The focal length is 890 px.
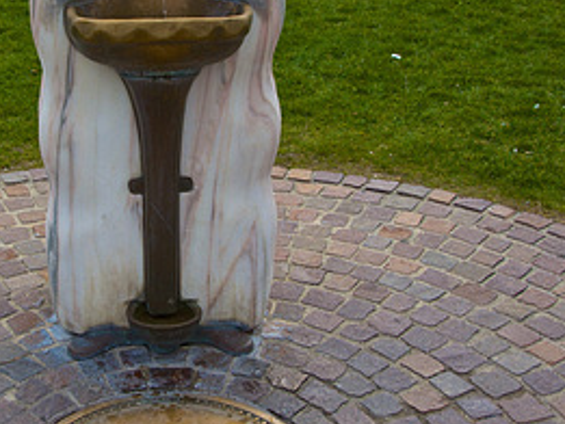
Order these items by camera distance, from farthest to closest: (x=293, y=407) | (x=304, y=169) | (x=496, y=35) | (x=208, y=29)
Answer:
(x=496, y=35) > (x=304, y=169) > (x=293, y=407) > (x=208, y=29)

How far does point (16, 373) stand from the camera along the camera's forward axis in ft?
12.2

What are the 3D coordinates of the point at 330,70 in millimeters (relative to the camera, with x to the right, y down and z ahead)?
(379, -1164, 7325)

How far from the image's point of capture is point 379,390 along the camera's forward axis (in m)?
3.78

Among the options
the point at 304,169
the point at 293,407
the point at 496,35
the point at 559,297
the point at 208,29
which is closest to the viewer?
the point at 208,29

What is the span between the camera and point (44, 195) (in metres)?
5.19

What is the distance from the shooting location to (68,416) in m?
3.47

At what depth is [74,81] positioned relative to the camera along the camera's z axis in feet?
11.2

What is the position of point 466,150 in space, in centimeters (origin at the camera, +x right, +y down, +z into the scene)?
(119, -41, 604)

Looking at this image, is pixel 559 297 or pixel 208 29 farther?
pixel 559 297

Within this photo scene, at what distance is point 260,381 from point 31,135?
2.96m

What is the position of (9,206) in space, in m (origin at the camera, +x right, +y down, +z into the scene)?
(-1.60, -0.03, 5.06)

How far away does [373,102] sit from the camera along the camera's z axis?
6.74 metres

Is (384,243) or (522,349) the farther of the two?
(384,243)

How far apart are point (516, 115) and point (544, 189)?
1.18m

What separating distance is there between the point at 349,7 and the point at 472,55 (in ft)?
5.38

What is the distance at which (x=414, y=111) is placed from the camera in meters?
6.62

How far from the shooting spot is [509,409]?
372 cm

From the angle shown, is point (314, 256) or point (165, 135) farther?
point (314, 256)

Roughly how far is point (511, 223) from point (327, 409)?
2.04 m

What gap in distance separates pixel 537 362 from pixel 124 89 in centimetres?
213

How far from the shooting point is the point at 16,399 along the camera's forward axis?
356cm

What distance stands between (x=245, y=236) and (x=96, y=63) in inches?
38.7
